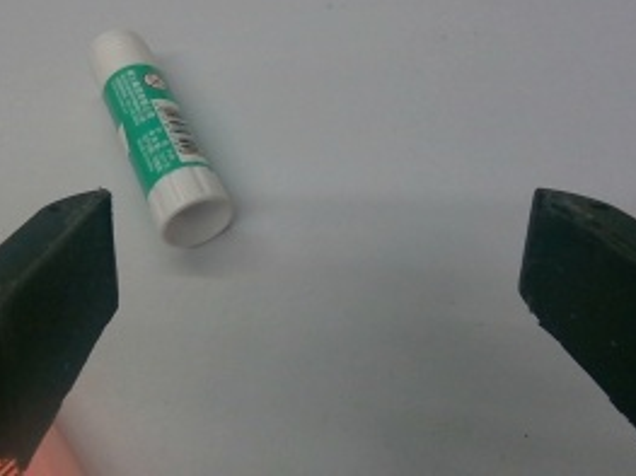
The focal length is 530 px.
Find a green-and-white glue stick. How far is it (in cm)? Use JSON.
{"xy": [160, 138], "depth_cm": 17.6}
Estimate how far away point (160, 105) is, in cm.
18.7
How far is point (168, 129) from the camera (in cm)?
17.9
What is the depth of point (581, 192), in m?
0.160
